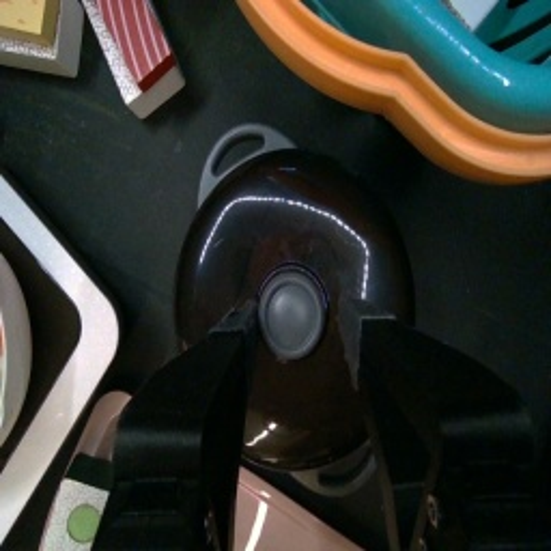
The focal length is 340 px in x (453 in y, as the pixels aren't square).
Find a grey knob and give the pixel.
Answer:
[293, 308]

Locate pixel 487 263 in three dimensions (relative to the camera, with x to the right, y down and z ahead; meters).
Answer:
(0.138, -0.006, 0.218)

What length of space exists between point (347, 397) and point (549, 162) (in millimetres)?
96

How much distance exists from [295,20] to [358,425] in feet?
0.404

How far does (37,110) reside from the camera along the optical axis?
9.47 inches

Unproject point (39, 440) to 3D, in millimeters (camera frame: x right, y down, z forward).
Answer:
(-141, 73, 200)

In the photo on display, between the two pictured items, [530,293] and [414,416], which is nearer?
[414,416]

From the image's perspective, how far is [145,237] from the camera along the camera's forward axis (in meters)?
0.235

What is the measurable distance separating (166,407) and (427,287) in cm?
19.2

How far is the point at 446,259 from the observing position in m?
0.220

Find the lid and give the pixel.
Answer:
(280,227)

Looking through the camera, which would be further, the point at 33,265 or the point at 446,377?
the point at 33,265

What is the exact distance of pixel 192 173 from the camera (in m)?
0.234

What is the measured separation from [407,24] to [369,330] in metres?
0.070

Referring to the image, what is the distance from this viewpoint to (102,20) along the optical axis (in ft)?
0.695

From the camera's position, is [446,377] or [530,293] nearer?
[446,377]

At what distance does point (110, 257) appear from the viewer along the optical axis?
236 mm

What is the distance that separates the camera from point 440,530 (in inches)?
2.78

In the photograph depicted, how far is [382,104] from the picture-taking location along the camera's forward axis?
107mm
